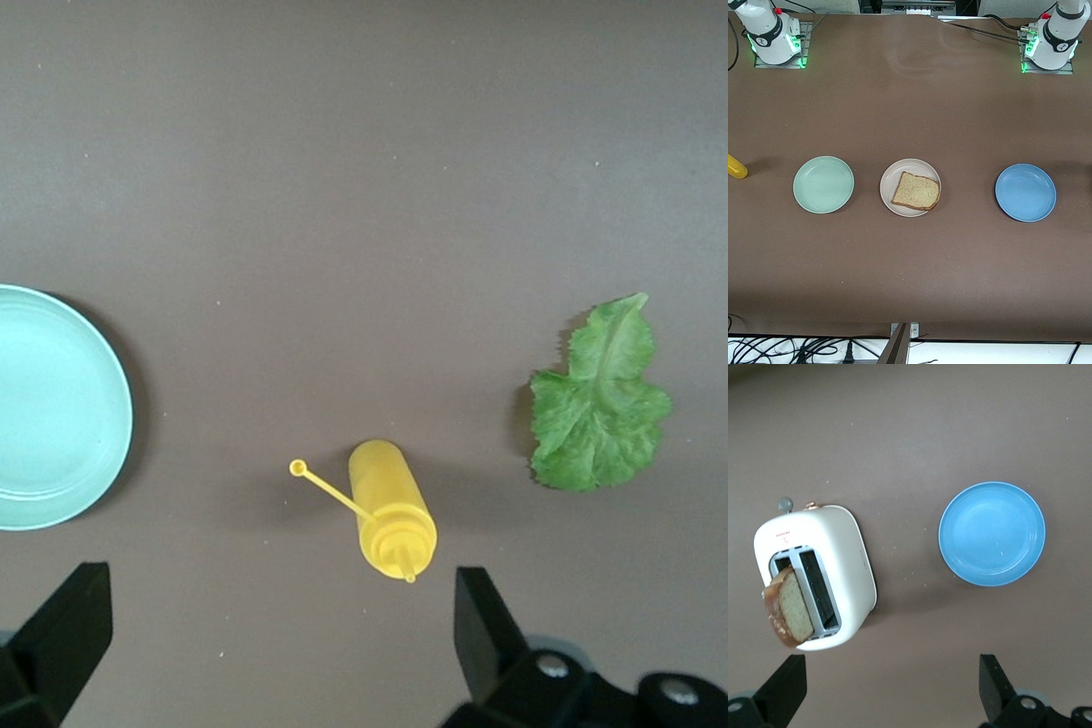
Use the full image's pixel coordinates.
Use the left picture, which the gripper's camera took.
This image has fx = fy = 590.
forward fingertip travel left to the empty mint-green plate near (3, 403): 315 mm
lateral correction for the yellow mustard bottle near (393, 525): right
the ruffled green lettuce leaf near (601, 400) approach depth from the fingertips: 306 mm
